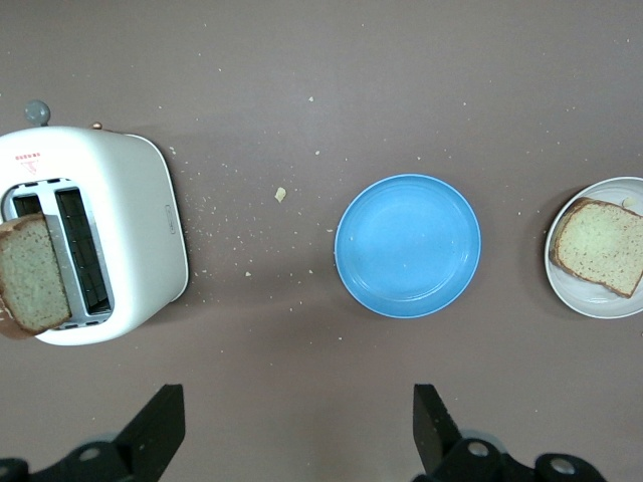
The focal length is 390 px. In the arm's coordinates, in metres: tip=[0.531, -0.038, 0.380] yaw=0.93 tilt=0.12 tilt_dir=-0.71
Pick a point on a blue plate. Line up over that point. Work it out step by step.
Blue plate: at (407, 241)
Where the gripper would land: (319, 233)
Offset right in the image ≈ 0.122 m
Offset up in the image ≈ -0.014 m
Image right, in the arm's axes = (cos(yaw), sin(yaw)) = (cos(0.93), sin(0.93)) = (0.598, 0.802)
Image up, in the arm's axes = (-sin(yaw), cos(yaw)) = (-0.802, 0.598)
Move = offset right * image right + offset up * image up = 0.122 * (0.598, 0.802) + (-0.014) * (-0.802, 0.598) = (0.084, 0.089) m
New position = tip + move = (0.531, -0.038) + (0.084, 0.089) = (0.615, 0.051) m
Length of the move = sqrt(0.084^2 + 0.089^2) = 0.122 m
Already lined up (within 0.02 m)? 0.122 >= 0.02, so no
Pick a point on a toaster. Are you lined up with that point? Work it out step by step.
Toaster: at (98, 183)
Where the gripper would land: (319, 233)
Offset right in the image ≈ -0.208 m
Offset up in the image ≈ 0.082 m
Image right, in the arm's axes = (cos(yaw), sin(yaw)) = (cos(0.93), sin(0.93)) = (0.598, 0.802)
Image up, in the arm's axes = (-sin(yaw), cos(yaw)) = (-0.802, 0.598)
Move = offset right * image right + offset up * image up = -0.208 * (0.598, 0.802) + 0.082 * (-0.802, 0.598) = (-0.190, -0.118) m
New position = tip + move = (0.531, -0.038) + (-0.190, -0.118) = (0.341, -0.156) m
Length of the move = sqrt((-0.190)^2 + (-0.118)^2) = 0.224 m
Lined up (within 0.02 m)? 0.224 >= 0.02, so no
